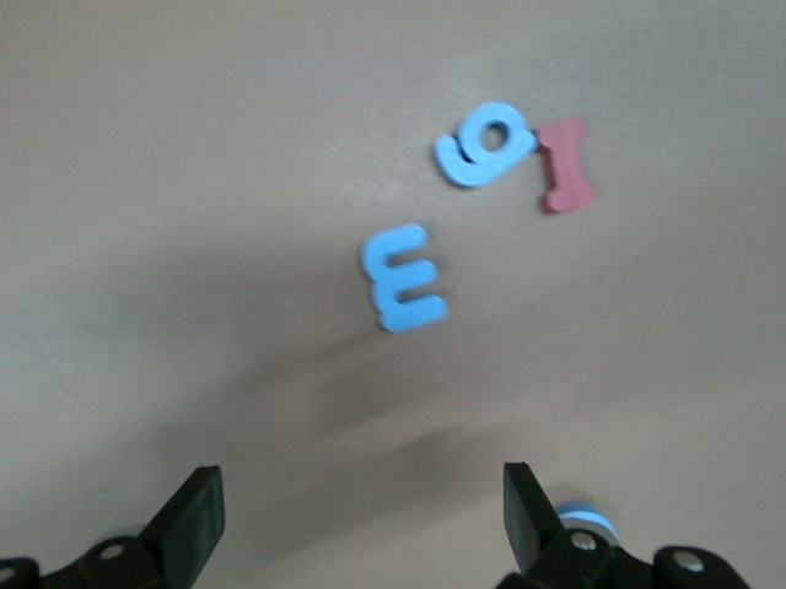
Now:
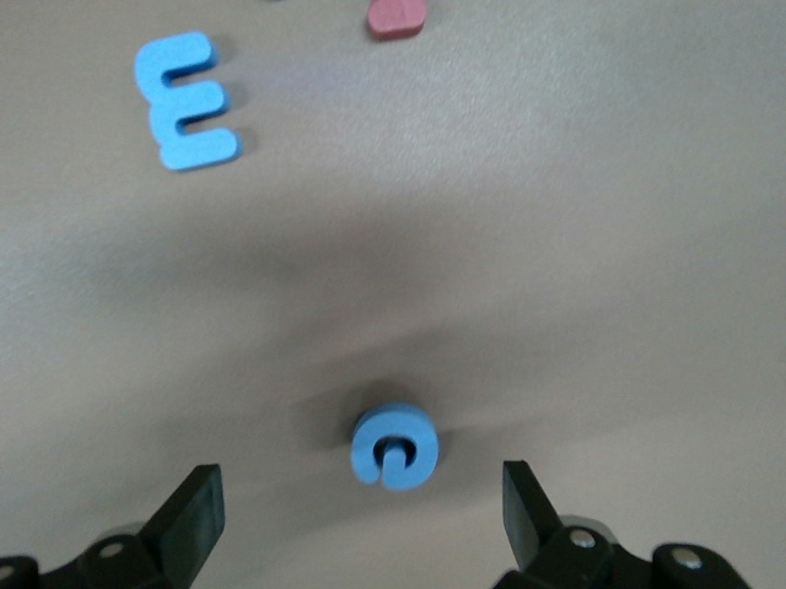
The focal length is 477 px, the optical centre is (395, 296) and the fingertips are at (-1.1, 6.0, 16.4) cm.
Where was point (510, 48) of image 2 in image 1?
[649, 211]
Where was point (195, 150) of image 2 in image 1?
[411, 314]
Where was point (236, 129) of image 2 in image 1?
[442, 293]
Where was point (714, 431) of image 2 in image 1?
out of view
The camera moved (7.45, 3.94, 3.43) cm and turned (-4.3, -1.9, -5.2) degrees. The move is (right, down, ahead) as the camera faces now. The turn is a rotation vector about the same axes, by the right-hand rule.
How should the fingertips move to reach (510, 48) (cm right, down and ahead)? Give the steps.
Match in image 1: (649, 211)
Lens distortion: small
Without the rotation = (649, 211) rotated by (4.3, 1.9, 5.2) degrees = (682, 197)
Shift in x = 682 - 510 = 172 px
Pixels from centre = 682 - 395 = 287 px
Depth = (focal length * move right - pixels from centre * move ahead) / shift = (477 * 7.45 - 287 * 3.43) / 172 = (3553.65 - 984.41) / 172 = 2569.24 / 172 = 14.9 cm
Right of the camera = (x - centre x) * depth / focal length = (510 - 395) * 14.9 / 477 = 3.6 cm
Down from the camera = (y - centre y) * depth / focal length = (48 - 296) * 14.9 / 477 = -7.7 cm
Offset = (right, down, depth) - fingertips = (3.6, -7.7, 14.9) - (-1.1, 6.0, 16.4) = (4.7, -13.7, -1.5) cm
Between the fingers? no
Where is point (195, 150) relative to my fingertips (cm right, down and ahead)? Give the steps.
Match in image 1: (411, 314)
Lens distortion: small
Without the rotation = (411, 314) rotated by (4.3, 1.9, 5.2) degrees = (427, 280)
Shift in x = 427 - 195 = 232 px
Pixels from centre = 427 - 395 = 32 px
Depth = (focal length * move right - pixels from centre * move ahead) / shift = (477 * 7.45 - 32 * 3.43) / 232 = (3553.65 - 109.76) / 232 = 3443.89 / 232 = 14.8 cm
Right of the camera = (x - centre x) * depth / focal length = (195 - 395) * 14.8 / 477 = -6.2 cm
Down from the camera = (y - centre y) * depth / focal length = (150 - 296) * 14.8 / 477 = -4.5 cm
Offset = (right, down, depth) - fingertips = (-6.2, -4.5, 14.8) - (-1.1, 6.0, 16.4) = (-5.1, -10.5, -1.6) cm
Between the fingers? no
